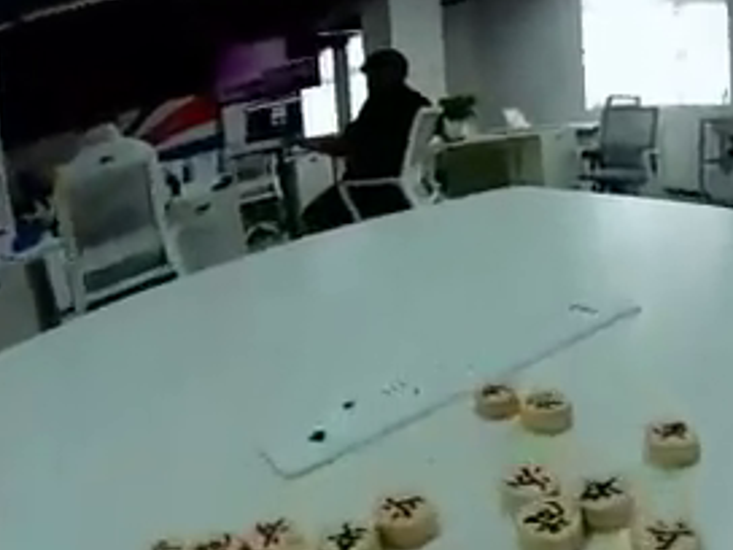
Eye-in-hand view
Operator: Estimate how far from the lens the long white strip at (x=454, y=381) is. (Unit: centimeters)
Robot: Approximately 34.8 cm.
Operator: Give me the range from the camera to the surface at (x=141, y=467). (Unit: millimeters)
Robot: Approximately 322 mm.
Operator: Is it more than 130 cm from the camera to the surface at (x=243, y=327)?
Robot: No.
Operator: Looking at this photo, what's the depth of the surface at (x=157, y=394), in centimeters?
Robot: Approximately 42.7 cm.
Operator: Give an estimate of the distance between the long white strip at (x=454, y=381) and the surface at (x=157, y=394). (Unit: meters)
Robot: Approximately 0.239 m.
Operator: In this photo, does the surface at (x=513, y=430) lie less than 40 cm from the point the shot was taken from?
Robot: Yes.
